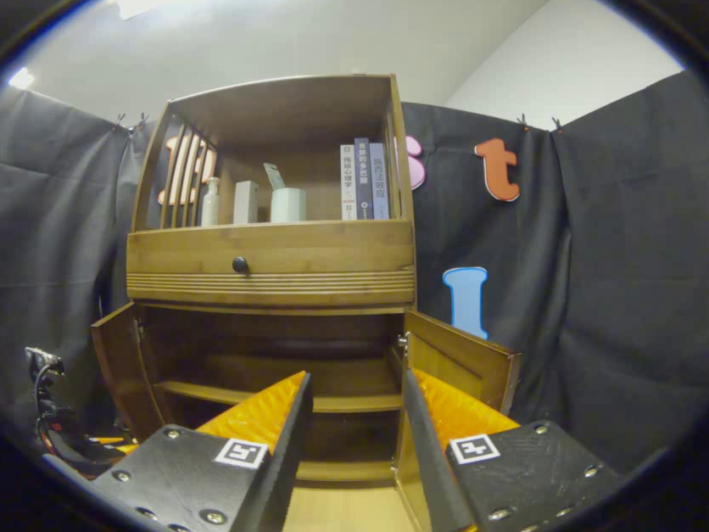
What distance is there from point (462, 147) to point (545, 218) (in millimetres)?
421

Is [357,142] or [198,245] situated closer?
[198,245]

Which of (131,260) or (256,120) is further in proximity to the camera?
(256,120)

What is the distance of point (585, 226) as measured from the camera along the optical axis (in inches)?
27.09

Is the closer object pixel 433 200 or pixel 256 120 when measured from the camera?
pixel 256 120

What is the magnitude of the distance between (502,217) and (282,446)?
0.964 meters

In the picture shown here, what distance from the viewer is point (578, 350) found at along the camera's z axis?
655 millimetres

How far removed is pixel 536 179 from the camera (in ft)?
2.668

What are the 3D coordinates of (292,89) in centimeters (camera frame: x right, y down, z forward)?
(-14.5, -46.2, 49.4)

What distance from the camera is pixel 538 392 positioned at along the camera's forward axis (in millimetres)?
772

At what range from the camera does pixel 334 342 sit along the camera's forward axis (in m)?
0.780

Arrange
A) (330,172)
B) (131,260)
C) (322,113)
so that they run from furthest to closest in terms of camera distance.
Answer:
1. (330,172)
2. (322,113)
3. (131,260)

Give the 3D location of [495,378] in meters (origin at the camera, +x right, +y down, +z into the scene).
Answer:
(0.103, 0.093, 0.165)

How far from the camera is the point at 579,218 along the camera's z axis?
712 millimetres

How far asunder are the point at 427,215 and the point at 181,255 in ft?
2.313

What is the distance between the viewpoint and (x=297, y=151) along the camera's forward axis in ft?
2.485

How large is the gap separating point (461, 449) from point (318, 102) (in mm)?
726

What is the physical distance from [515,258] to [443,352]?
0.732 metres

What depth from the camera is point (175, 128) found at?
0.747 metres

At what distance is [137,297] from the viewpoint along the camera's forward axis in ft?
1.356

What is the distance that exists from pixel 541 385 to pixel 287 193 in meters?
1.134

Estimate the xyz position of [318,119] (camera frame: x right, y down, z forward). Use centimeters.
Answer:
(-9.8, -44.7, 63.0)

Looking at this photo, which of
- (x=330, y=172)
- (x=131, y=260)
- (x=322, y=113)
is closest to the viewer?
(x=131, y=260)
